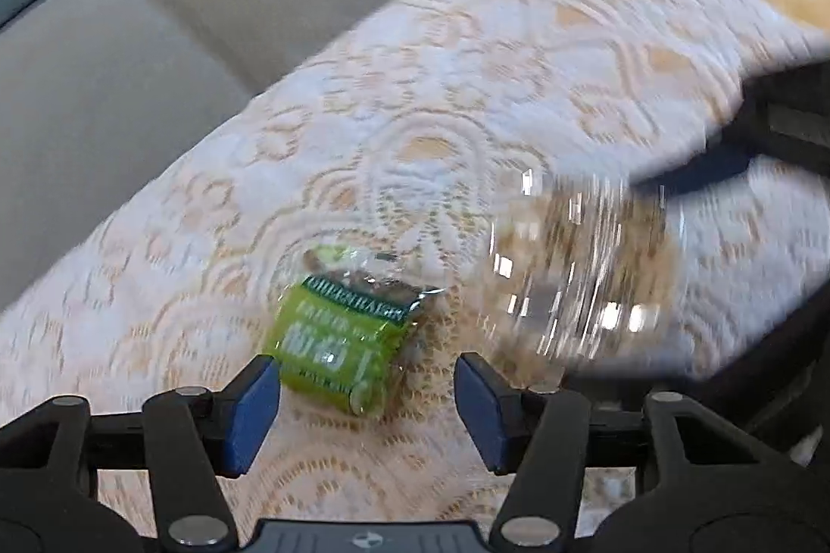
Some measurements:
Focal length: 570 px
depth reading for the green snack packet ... 0.220 m
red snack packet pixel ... Not in frame
